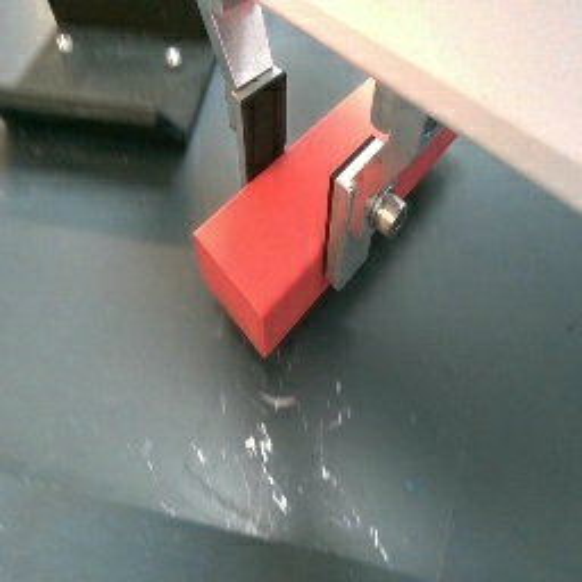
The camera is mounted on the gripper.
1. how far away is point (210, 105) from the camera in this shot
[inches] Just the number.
8.9
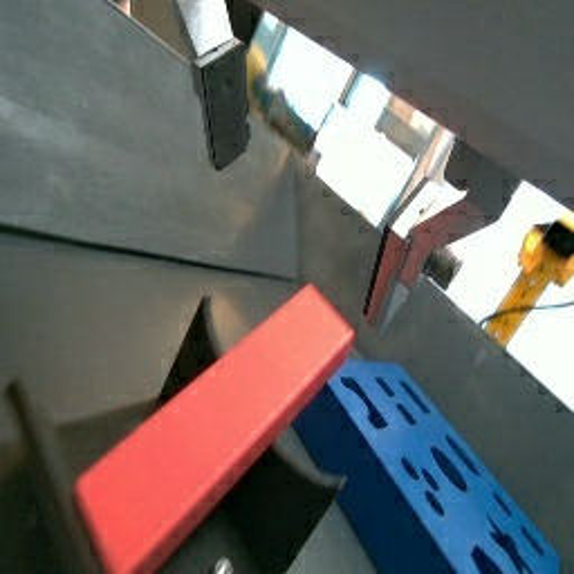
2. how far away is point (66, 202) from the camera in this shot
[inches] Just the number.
12.2
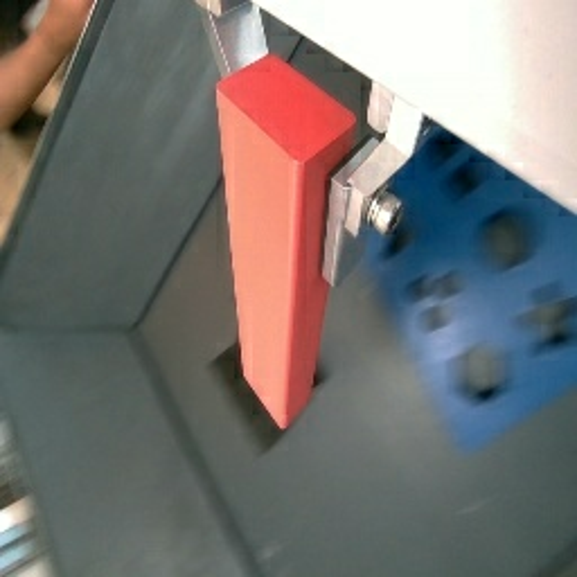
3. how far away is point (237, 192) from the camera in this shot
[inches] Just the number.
5.1
